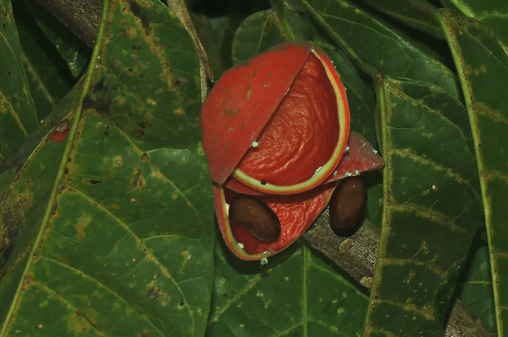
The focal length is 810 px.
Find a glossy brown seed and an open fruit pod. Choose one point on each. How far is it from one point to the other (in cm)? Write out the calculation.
Glossy brown seed: at (348, 203), depth ~ 26.2 cm
Open fruit pod: at (279, 146), depth ~ 26.0 cm
Gap in the image plane ~ 2.9 cm
Depth gap = 26.2 - 26.0 = 0.2 cm
Total distance = sqrt(gap in the image plane**2 + depth gap**2) = sqrt(2.9**2 + 0.2**2) = 2.9 cm
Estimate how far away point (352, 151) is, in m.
0.256
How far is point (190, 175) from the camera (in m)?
0.231
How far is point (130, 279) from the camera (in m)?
0.228
